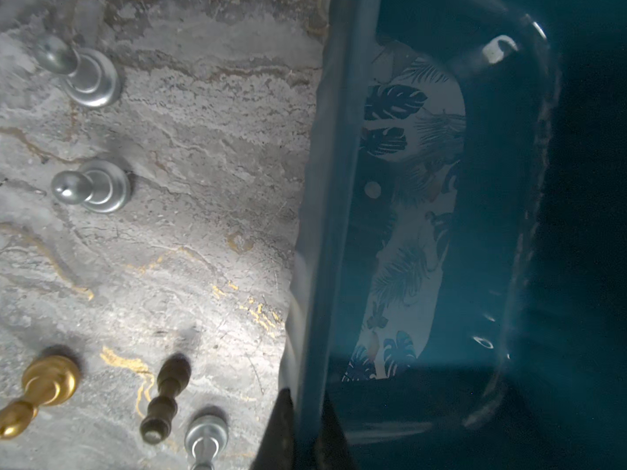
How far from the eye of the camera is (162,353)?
0.166m

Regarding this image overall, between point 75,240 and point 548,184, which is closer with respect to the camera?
point 75,240

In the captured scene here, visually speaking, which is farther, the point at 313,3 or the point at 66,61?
the point at 313,3

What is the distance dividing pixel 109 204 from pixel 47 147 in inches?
1.46

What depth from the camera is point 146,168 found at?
0.499 ft

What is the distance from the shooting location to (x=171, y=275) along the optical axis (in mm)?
162

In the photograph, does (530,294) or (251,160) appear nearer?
(251,160)

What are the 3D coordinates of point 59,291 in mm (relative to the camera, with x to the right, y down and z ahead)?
(-132, 27, 149)

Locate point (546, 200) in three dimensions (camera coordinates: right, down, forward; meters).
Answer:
(0.144, -0.020, 0.186)

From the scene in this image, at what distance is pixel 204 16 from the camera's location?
15.0 cm

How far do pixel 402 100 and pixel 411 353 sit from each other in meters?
0.148

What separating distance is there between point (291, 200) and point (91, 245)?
10.8cm

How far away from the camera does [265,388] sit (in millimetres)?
184

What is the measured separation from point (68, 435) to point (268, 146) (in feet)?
0.614

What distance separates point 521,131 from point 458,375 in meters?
0.152

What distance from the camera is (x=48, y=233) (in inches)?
5.70

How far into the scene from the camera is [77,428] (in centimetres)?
16.0

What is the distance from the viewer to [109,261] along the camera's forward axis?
153 mm

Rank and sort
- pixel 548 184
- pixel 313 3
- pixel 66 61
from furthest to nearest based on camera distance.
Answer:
1. pixel 548 184
2. pixel 313 3
3. pixel 66 61

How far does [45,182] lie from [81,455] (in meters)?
0.142

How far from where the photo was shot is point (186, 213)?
16.0 centimetres

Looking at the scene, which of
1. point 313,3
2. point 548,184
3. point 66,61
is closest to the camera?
point 66,61

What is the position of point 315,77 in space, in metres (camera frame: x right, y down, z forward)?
(0.001, -0.083, 0.167)
